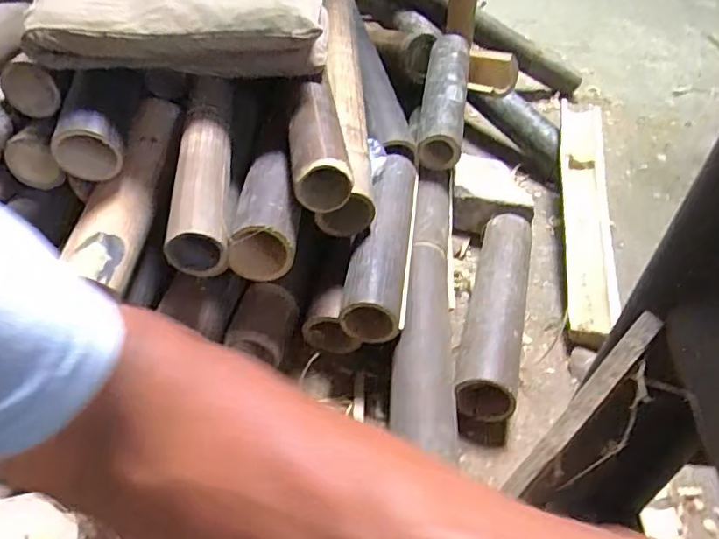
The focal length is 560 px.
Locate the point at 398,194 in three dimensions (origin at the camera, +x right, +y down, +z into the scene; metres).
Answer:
(0.047, -0.089, 0.670)

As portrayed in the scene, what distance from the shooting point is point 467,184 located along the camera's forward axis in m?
0.809

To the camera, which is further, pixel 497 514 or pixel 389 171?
pixel 389 171

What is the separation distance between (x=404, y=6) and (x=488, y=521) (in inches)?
44.55

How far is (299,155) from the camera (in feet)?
1.746

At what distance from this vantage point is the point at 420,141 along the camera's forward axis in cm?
73.9

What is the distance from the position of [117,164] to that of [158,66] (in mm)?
110

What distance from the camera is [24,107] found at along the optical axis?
65.9cm

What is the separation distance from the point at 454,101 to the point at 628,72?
0.766m

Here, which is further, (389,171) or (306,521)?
(389,171)

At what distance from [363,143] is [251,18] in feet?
0.593

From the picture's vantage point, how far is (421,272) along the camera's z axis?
0.640 meters

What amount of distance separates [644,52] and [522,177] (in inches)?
25.34

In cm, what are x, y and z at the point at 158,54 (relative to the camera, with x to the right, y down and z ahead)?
(-20.0, -21.4, 56.0)

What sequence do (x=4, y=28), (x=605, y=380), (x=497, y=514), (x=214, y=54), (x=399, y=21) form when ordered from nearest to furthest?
(x=497, y=514) → (x=605, y=380) → (x=214, y=54) → (x=4, y=28) → (x=399, y=21)

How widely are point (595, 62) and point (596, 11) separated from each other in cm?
22.8

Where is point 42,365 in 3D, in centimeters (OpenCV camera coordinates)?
(-10.5, 3.2, 18.7)

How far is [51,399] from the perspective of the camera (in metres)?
0.194

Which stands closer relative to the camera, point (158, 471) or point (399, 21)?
point (158, 471)

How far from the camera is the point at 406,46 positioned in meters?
0.927

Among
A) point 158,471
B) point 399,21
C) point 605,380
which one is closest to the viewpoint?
point 158,471

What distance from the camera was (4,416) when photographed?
185mm

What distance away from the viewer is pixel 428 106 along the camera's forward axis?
2.592 feet
